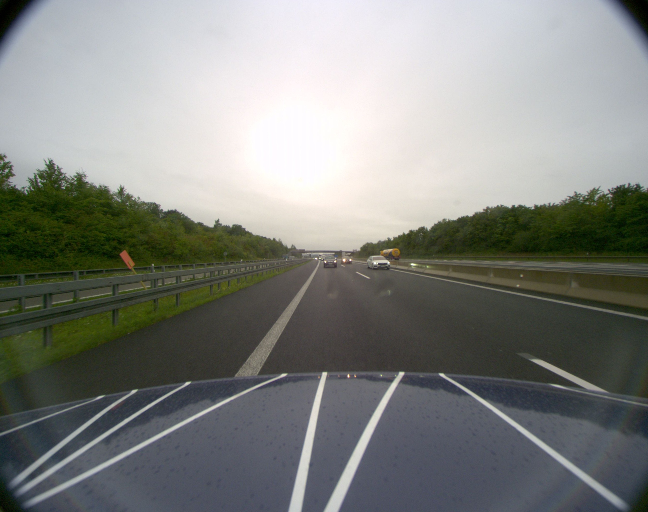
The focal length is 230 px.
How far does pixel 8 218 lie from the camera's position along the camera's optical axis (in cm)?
1646

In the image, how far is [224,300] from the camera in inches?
359

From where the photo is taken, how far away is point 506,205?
5618cm

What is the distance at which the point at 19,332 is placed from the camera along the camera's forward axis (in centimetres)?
355

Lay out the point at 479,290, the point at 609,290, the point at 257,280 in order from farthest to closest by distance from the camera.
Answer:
the point at 257,280
the point at 479,290
the point at 609,290

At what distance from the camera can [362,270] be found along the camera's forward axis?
79.6 ft

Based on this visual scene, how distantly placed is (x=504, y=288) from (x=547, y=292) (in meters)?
1.77

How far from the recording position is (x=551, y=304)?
22.8ft

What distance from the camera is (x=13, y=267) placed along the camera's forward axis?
15570mm

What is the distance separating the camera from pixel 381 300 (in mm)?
8269

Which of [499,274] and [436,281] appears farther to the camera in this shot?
[436,281]

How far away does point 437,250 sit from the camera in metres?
73.1

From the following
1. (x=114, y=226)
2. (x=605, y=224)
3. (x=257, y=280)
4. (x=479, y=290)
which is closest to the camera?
(x=479, y=290)

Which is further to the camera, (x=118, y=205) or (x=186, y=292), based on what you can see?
(x=118, y=205)

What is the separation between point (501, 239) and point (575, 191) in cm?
1424

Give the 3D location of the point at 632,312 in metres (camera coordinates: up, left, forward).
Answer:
(-1.34, -7.69, 5.68)

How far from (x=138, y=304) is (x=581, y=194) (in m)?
59.4

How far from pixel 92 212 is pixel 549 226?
67.4 m

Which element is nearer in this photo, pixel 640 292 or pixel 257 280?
pixel 640 292

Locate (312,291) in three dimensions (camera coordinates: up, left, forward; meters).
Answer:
(-1.57, 0.62, 10.93)

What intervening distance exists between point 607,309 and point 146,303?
12338 mm

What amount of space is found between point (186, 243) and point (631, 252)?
64623 millimetres

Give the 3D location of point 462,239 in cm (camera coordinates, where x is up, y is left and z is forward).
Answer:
(523, -3810, 6305)
